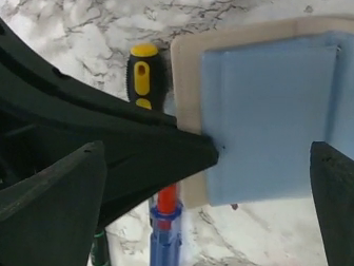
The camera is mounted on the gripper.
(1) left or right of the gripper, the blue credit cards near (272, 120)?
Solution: right
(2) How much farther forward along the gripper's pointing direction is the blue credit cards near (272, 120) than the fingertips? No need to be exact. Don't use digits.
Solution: thirty-eight millimetres
